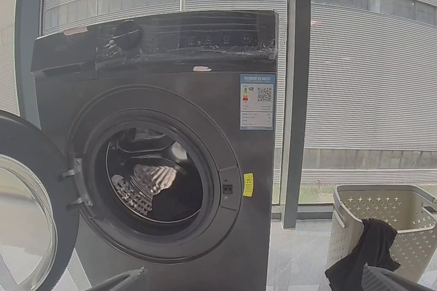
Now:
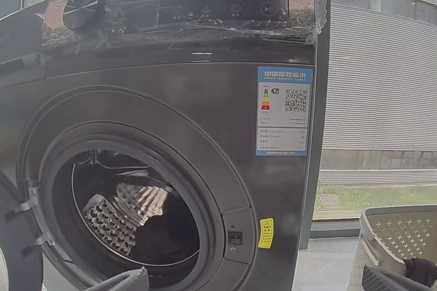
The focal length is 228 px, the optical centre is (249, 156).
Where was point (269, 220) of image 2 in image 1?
[250, 175]
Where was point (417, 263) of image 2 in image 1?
[372, 221]
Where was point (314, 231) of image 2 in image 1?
[300, 213]
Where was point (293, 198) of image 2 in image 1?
[265, 159]
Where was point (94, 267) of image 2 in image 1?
[121, 220]
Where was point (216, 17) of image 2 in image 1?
[214, 44]
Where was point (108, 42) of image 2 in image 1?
[146, 57]
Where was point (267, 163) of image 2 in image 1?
[247, 135]
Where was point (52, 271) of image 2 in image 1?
[85, 227]
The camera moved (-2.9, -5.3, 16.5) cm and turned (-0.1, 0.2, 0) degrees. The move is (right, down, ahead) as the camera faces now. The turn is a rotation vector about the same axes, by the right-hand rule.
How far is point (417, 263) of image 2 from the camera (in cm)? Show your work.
In image 1: (372, 221)
Lens distortion: too large to triangulate
Depth by eye ~ 39.3 cm
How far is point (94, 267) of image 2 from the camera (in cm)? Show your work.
In image 1: (121, 220)
Lens distortion: too large to triangulate
Depth by eye ~ 38.2 cm
